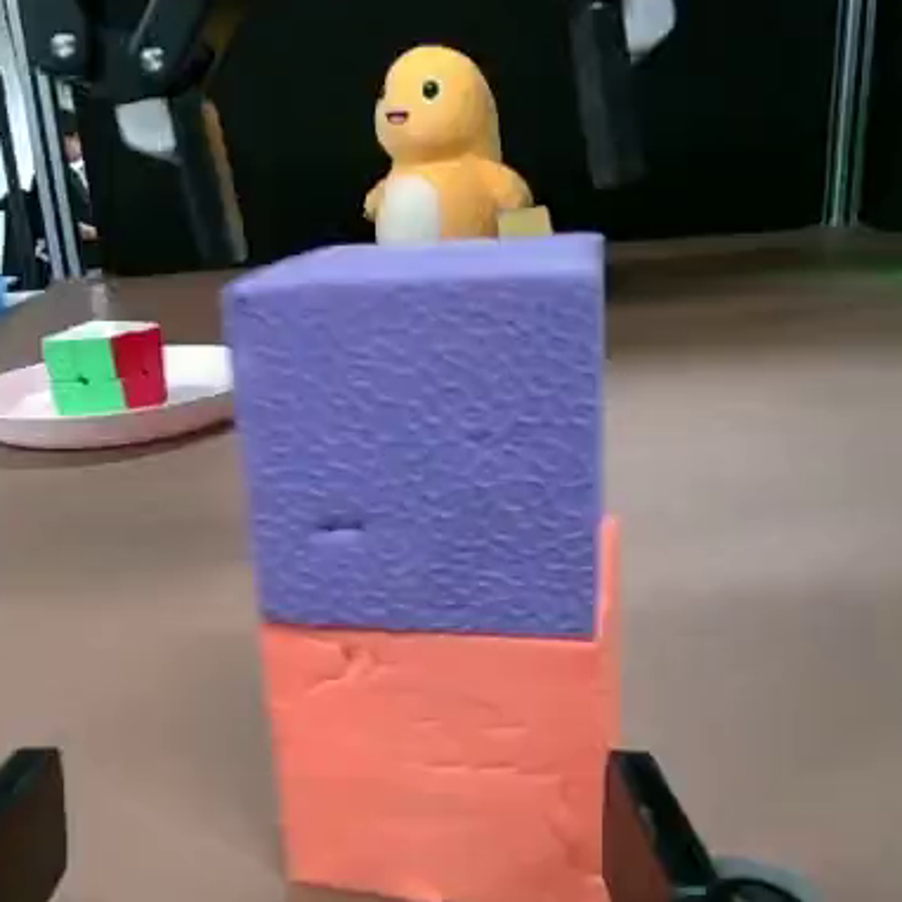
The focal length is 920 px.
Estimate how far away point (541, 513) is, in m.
0.148
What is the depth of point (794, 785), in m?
0.204
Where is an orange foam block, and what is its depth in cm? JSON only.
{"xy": [445, 761], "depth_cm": 16.9}
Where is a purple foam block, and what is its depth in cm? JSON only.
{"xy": [423, 433], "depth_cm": 14.7}
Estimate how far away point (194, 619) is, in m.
0.300
